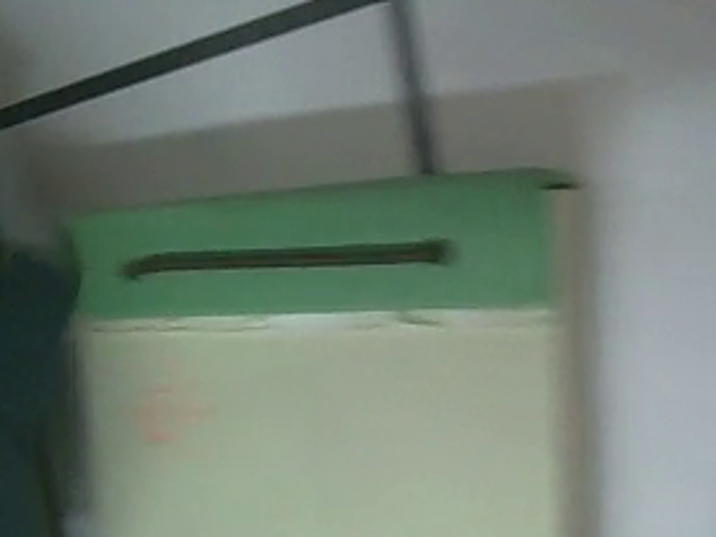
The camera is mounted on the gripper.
the spot at pixel [390, 250] range from camera = 0.159 m
range the spot at pixel [260, 333] to the spot at pixel [618, 496] = 0.064 m
distance between the spot at pixel [655, 79] and the spot at pixel [393, 11] = 0.045 m
how much farther the spot at pixel [50, 198] is than the spot at pixel [146, 229] = 0.033 m
distance the spot at pixel [146, 229] to the spot at pixel [50, 198] = 0.042 m
the spot at pixel [618, 496] distance from viewpoint = 0.160 m
